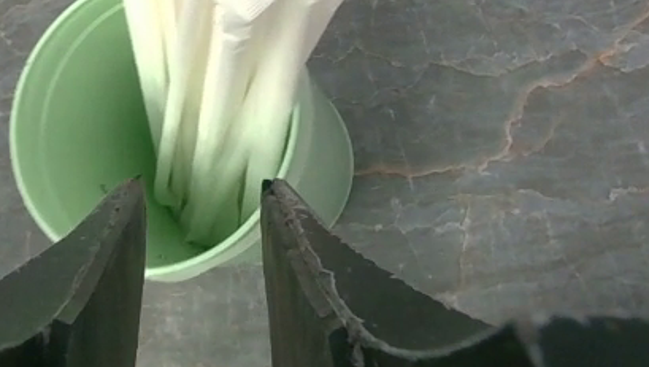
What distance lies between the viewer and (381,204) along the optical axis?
366mm

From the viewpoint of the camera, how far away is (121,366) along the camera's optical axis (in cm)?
10.7

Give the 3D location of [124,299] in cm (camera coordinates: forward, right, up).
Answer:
(11.1, -3.3, -1.9)

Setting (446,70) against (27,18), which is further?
(27,18)

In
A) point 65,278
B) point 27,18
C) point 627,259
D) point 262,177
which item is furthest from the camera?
point 27,18

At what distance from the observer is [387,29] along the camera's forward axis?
373 mm

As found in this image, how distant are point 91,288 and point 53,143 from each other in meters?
0.177

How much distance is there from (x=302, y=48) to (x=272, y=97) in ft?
0.082

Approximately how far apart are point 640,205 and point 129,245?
0.294 m

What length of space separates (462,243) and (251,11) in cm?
22.5

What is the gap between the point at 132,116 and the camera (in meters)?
0.288

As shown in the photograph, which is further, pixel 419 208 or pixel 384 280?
pixel 419 208

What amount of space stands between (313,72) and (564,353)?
1.142 ft

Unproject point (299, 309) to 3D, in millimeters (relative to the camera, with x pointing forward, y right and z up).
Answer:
(92, -4, -16)

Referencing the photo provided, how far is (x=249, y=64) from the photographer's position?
0.635ft

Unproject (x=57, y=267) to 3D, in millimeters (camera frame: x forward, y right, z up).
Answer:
(91, -36, -12)

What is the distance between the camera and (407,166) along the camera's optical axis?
0.365 metres

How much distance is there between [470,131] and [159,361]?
205 millimetres

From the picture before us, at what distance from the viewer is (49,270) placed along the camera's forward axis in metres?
0.090

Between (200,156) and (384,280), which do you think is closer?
(384,280)

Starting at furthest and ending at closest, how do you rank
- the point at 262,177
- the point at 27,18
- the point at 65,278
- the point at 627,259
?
the point at 27,18, the point at 627,259, the point at 262,177, the point at 65,278

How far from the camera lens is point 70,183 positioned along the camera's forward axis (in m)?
0.247

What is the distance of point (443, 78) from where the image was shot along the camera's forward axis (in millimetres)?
367
